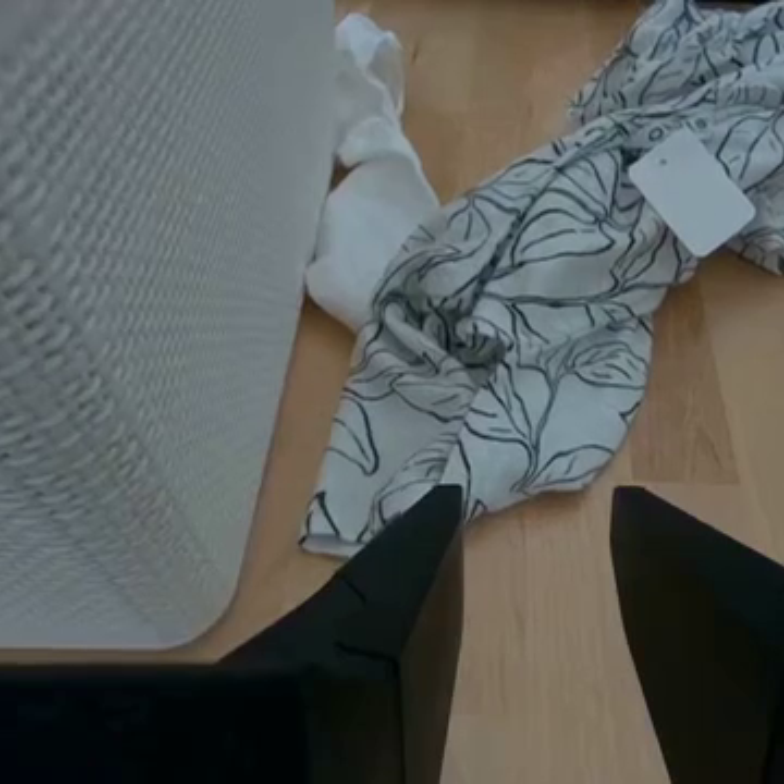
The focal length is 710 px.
fingertips → the leaf-print garment at 534,347 (centimetres):
17.9
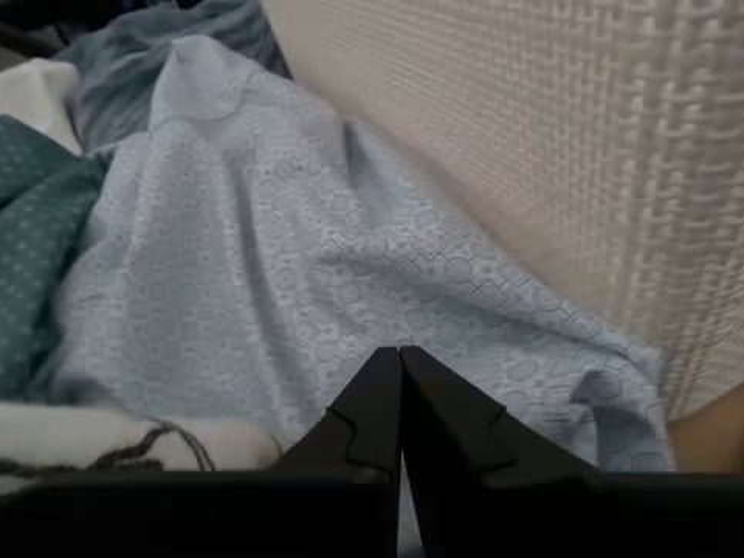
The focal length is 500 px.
fingertips → the light blue garment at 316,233 (centimetres):
6.0
